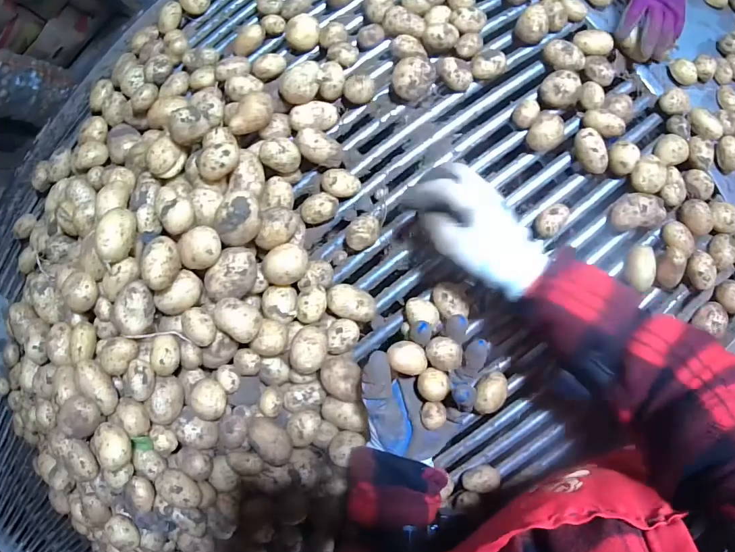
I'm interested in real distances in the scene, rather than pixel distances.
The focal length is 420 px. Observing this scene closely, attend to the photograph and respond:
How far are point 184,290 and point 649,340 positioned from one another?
18.15 inches

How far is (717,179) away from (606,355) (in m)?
0.377

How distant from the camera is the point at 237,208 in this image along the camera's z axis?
0.417 m

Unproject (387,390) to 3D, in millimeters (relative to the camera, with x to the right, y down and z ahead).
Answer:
(18, 110, 390)

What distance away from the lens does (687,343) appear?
0.278 meters

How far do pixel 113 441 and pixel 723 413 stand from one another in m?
0.544

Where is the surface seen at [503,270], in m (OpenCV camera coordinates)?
(0.125, -0.006, 0.367)

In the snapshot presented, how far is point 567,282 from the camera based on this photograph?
34.2cm

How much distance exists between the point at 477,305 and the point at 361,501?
26.9cm

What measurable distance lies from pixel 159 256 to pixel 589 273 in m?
0.417

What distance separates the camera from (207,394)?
419 millimetres

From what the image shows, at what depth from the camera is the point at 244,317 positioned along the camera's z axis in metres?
0.421

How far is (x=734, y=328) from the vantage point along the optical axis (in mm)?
392

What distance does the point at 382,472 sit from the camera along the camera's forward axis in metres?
0.386

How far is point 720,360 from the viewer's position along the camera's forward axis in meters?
0.252

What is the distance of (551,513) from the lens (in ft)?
0.734

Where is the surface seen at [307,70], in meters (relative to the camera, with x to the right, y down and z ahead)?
(-0.078, -0.248, 0.456)
